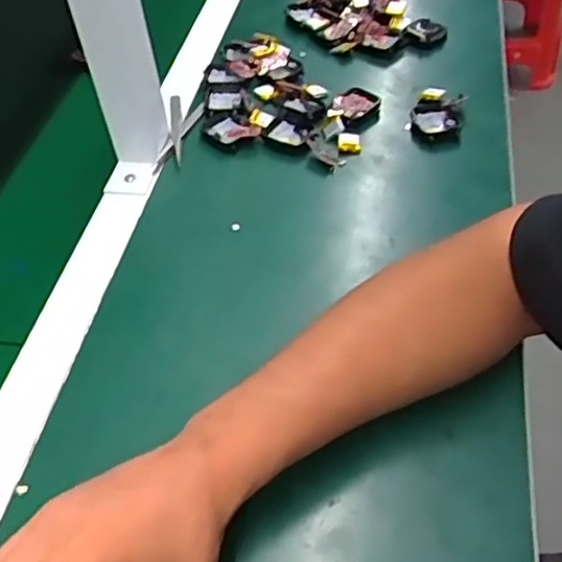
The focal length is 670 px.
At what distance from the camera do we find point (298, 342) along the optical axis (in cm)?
37.9

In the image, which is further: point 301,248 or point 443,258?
point 301,248

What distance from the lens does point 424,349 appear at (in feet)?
1.222

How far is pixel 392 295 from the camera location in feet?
1.259

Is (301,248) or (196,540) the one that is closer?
(196,540)

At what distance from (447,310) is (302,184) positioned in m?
0.221

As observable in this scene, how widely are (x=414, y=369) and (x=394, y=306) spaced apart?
0.036 m

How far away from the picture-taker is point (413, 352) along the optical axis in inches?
14.63

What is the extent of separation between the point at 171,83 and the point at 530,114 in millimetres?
760

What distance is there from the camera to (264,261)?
0.507 metres

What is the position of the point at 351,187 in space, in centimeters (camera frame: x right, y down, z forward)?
(5.8, -7.7, 54.9)

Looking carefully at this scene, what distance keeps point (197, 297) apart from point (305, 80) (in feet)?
0.855

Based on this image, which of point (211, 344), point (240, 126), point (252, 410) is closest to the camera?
point (252, 410)

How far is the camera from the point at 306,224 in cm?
52.7

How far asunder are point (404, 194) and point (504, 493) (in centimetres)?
24.7

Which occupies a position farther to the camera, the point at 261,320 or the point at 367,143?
the point at 367,143

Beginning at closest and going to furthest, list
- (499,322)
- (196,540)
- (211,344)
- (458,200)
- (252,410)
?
(196,540), (252,410), (499,322), (211,344), (458,200)

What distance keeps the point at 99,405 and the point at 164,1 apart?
1.964 feet

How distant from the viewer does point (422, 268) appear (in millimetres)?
396

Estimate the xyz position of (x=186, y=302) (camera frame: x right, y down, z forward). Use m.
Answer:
(-0.069, 0.016, 0.489)

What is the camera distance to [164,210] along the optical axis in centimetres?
53.6

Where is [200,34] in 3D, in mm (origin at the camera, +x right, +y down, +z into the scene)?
(-156, -473, 1280)

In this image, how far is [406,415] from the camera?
403 mm
